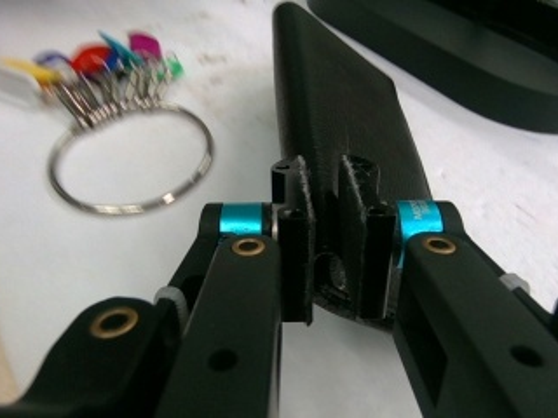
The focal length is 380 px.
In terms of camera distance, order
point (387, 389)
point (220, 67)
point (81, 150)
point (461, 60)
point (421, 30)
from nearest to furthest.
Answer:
point (387, 389), point (81, 150), point (461, 60), point (220, 67), point (421, 30)

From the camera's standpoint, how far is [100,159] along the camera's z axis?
0.212m

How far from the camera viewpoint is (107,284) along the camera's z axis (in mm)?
165

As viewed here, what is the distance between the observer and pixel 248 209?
93mm

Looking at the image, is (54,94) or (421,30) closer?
(54,94)

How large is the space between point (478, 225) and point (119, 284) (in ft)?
0.586

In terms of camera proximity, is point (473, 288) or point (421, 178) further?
point (421, 178)

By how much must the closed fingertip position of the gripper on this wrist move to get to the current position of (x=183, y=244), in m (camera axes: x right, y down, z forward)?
(-0.057, 0.010, 0.067)

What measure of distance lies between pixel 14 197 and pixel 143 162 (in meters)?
0.064

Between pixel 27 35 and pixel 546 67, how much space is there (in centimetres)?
42.3

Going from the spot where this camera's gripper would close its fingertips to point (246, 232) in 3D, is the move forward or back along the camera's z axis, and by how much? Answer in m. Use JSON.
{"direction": "back", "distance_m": 0.022}

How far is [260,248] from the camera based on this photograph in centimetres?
7.7

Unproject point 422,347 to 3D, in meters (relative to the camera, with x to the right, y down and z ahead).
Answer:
(0.028, 0.027, 0.073)

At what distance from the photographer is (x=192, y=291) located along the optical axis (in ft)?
0.258

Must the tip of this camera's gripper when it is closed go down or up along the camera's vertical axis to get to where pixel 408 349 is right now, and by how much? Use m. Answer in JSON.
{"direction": "down", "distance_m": 0.022}

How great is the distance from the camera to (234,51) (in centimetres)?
29.8

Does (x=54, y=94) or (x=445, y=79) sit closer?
(x=54, y=94)

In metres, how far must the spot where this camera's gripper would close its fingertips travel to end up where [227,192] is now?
0.099

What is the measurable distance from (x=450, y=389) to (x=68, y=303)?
0.496ft

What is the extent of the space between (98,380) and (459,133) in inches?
10.03

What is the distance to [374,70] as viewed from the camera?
232mm

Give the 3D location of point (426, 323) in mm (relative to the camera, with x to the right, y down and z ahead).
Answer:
(29, 22, 72)

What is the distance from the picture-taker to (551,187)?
22.0cm

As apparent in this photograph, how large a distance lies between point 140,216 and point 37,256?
0.046 m

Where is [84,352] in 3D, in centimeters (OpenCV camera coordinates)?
(-2.7, 2.0, 5.4)

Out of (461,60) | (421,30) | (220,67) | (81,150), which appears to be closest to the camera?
(81,150)

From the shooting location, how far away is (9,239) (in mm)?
176
